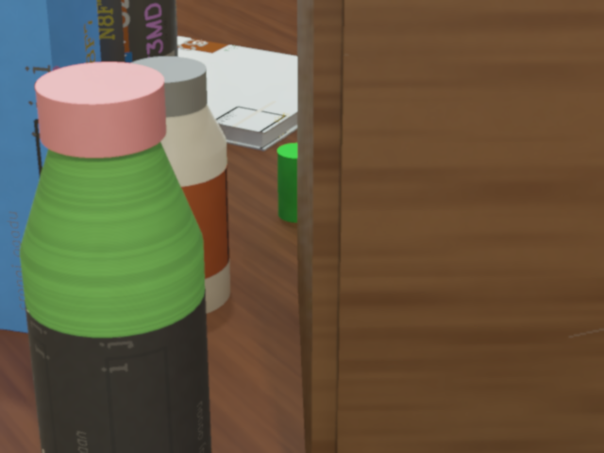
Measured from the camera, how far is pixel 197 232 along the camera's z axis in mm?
304

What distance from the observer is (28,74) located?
407 millimetres

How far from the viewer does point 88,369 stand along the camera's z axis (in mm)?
296

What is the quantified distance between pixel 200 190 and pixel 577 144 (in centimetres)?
19.5

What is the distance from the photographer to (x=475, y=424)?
0.31 meters

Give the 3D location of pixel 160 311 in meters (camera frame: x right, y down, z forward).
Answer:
(-0.034, 0.021, 0.294)

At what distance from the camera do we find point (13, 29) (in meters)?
0.40

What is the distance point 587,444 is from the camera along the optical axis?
0.31 m

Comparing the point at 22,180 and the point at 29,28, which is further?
the point at 22,180

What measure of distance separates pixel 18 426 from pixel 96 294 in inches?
5.22

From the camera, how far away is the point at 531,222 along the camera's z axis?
11.24 inches

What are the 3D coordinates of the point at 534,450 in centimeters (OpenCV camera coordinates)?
(6.0, 5.8, 31.4)

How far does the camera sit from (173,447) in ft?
1.02

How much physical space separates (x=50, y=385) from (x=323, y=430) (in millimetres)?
70

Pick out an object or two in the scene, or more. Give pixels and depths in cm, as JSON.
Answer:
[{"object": "bottle", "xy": [113, 273], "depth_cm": 28.6}]

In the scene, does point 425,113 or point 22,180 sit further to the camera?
point 22,180

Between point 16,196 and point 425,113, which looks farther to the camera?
point 16,196

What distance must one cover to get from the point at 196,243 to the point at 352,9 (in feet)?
0.24
